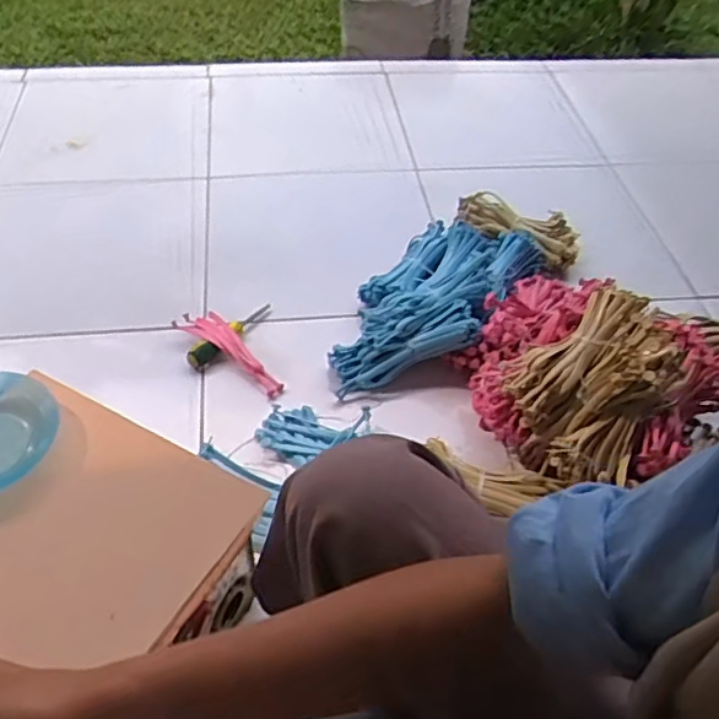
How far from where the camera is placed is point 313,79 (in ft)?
4.90

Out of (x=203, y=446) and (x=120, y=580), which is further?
(x=203, y=446)

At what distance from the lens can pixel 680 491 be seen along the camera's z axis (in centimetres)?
29.5

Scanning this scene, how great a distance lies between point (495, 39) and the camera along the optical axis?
2.04m

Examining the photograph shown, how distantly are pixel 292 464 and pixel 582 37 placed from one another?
1.74 meters

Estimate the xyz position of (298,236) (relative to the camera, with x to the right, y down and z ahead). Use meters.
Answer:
(-0.125, -0.254, 1.478)

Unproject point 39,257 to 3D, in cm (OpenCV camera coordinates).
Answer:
(-59.3, -19.0, 133.0)

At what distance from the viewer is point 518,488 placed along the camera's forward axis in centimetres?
82.7

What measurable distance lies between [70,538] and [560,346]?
0.56 m

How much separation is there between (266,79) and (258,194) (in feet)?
0.98

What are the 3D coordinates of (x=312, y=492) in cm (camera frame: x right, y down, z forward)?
(-2.8, 8.0, 42.8)

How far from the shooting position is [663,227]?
1547 millimetres

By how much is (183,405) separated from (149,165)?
28.58 inches

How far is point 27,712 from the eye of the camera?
1.029ft

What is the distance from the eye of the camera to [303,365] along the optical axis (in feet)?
3.21

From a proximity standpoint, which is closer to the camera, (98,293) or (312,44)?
(98,293)

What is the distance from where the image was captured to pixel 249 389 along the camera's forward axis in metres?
0.95

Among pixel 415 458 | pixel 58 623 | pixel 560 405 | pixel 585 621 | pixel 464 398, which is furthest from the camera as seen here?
pixel 464 398

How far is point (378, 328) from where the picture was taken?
3.149ft

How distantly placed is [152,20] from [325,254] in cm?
112.9

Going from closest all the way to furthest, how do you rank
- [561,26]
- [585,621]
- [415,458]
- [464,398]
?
[585,621] → [415,458] → [464,398] → [561,26]

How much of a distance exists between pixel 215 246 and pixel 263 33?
0.94m

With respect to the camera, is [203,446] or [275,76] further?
[275,76]
